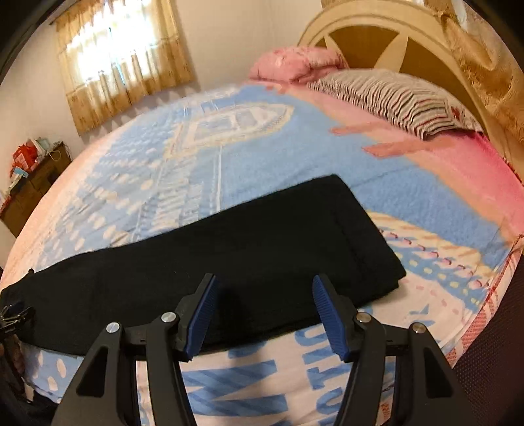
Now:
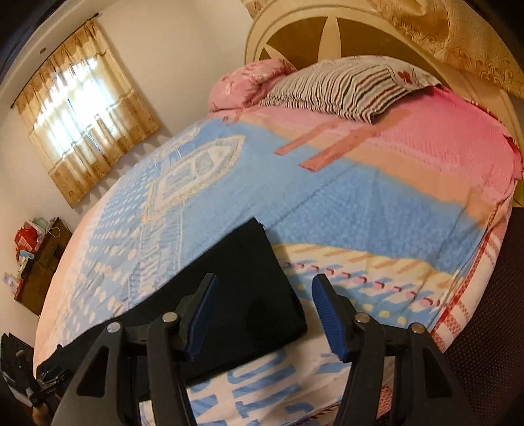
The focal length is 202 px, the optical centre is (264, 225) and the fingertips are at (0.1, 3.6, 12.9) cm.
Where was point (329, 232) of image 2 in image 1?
[402, 210]
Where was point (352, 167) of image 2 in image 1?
[415, 166]
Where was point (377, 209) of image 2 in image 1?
[439, 205]
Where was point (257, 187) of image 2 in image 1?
[317, 154]
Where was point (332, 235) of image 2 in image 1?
[405, 213]
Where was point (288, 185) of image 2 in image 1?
[354, 161]
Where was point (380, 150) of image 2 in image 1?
[435, 163]
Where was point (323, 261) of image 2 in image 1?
[401, 232]
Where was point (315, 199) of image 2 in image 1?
[384, 179]
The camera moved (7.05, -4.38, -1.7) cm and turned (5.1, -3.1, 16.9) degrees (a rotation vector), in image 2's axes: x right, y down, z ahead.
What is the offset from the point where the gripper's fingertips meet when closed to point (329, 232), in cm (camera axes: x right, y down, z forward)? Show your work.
In image 1: (402, 210)
Lens distortion: too large to triangulate
Depth by eye ≈ 16.2 cm
Right of the camera ≈ 5.5 cm
Down from the camera ≈ 0.6 cm
Offset = (right, down, depth) − fingertips = (5.5, 0.6, 16.2) − (0.1, 3.6, 12.9) = (5.4, -3.0, 3.3) cm
Would the fingertips close on that exact spot? no
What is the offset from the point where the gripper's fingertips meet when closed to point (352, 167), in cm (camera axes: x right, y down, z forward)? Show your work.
In image 1: (415, 166)
Lens distortion: too large to triangulate
Depth by eye ≈ 21.0 cm
Right of the camera ≈ 10.2 cm
Down from the camera ≈ -6.7 cm
Offset = (right, down, depth) − fingertips = (10.2, -6.7, 21.0) − (0.1, 3.6, 12.9) = (10.1, -10.3, 8.1) cm
Would the fingertips close on that exact spot? no
